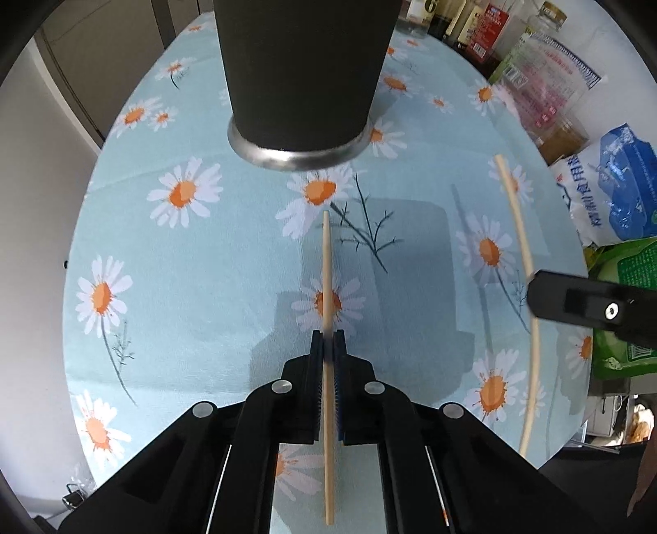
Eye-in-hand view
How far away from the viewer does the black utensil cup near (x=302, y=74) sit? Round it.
10 cm.
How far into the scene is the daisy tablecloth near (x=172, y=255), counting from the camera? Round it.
14 cm.
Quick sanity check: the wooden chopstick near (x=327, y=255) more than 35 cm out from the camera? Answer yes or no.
No.
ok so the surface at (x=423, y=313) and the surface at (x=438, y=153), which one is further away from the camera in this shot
The surface at (x=438, y=153).
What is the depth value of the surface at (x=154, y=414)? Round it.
11 cm.
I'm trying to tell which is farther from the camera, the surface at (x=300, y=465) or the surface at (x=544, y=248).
The surface at (x=544, y=248).
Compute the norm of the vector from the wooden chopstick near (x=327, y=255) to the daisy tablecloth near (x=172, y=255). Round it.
10 cm.
